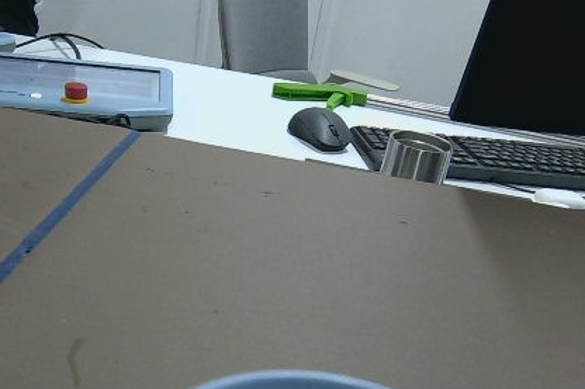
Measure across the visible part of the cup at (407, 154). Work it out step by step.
Real size ≈ 5.6 cm
Edge pixels: (385, 150), (449, 162)
Apparent size = √((449 - 385)² + (162 - 150)²) = 65 px
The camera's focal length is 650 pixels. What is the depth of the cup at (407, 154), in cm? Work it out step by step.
Depth = focal length · real size / apparent size = 650 · 5.6 / 65 = 56.0 cm
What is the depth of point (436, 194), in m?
0.527
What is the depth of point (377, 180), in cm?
53.9
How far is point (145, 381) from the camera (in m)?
0.287
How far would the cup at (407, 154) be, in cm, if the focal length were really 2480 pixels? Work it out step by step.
Depth = focal length · real size / apparent size = 2480 · 5.6 / 65 = 213.7 cm
